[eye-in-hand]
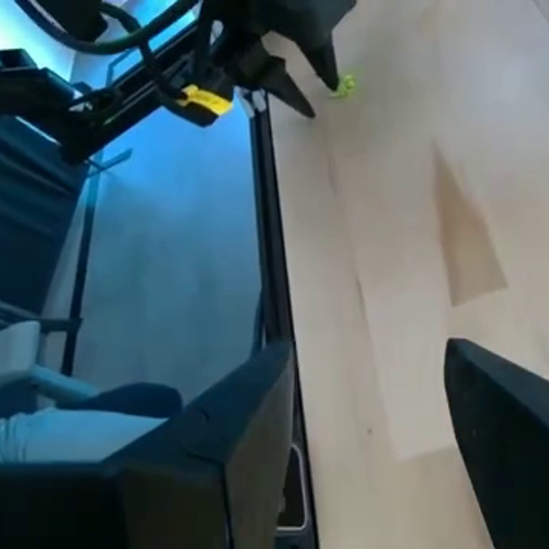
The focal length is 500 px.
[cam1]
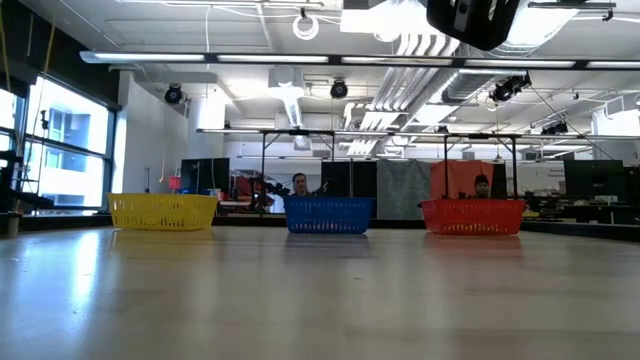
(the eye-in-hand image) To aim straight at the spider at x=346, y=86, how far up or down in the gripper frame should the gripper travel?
up 2.3 inches
